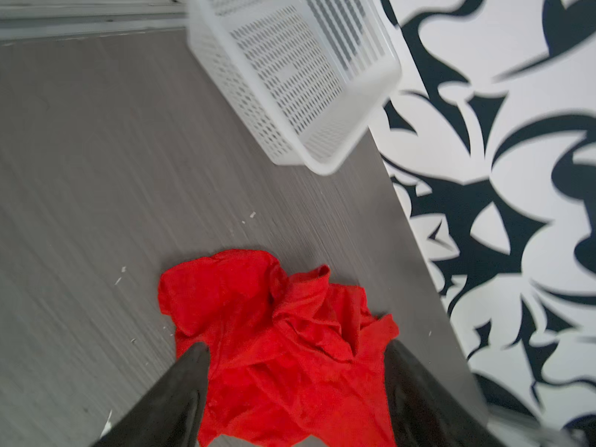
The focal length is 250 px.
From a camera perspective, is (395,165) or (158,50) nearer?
(158,50)

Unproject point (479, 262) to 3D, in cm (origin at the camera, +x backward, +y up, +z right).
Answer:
(-61.4, -8.7, 43.7)

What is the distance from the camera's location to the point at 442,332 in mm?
660

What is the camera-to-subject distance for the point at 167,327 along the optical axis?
0.875ft

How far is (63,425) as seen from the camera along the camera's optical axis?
0.21m

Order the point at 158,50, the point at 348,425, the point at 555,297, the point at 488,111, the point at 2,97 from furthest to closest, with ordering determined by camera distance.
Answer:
the point at 555,297, the point at 488,111, the point at 348,425, the point at 158,50, the point at 2,97

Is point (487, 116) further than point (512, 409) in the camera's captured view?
No

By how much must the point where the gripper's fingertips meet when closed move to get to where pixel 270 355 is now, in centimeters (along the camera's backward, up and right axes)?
(-22.6, -10.9, -3.3)

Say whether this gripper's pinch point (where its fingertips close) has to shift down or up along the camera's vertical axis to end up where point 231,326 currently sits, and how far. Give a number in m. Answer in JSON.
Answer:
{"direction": "down", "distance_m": 0.060}

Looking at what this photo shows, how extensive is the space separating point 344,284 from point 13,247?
412 millimetres

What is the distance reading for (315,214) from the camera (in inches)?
16.87

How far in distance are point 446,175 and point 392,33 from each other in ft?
0.98

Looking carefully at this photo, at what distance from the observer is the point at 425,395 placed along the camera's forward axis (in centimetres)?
6.9

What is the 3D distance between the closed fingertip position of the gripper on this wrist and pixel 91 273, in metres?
0.23

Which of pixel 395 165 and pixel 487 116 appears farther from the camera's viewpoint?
pixel 395 165

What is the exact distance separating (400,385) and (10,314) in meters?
0.29

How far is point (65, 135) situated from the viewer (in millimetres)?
231

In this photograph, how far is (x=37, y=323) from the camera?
0.673 ft

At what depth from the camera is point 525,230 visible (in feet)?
1.72

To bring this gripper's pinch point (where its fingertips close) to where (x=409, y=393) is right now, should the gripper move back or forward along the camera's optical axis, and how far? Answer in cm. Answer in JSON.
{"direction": "back", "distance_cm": 1.8}

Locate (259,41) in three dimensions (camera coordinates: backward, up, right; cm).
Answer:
(-38.9, 27.2, -6.2)

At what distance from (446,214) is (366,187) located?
0.22 m

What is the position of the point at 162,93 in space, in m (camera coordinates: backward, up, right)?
(-0.292, 0.146, -0.163)

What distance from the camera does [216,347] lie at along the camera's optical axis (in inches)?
10.34

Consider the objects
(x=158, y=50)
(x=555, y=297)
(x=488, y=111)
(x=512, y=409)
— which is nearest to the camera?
(x=158, y=50)

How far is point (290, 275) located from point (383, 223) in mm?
278

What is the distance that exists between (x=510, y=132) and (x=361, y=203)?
0.955 ft
